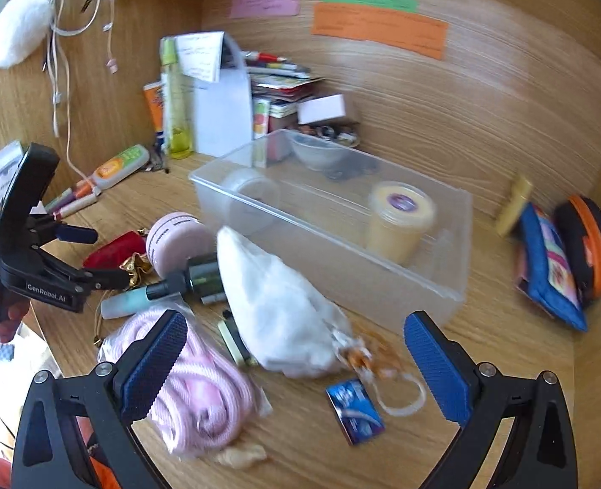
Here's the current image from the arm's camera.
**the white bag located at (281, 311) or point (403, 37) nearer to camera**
The white bag located at (281, 311).

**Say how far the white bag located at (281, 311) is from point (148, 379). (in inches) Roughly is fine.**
3 in.

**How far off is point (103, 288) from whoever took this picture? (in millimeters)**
175 mm.

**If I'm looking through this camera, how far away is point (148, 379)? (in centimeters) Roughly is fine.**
7 cm.

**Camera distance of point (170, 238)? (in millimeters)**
191 mm.

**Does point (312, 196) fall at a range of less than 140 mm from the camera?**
No.

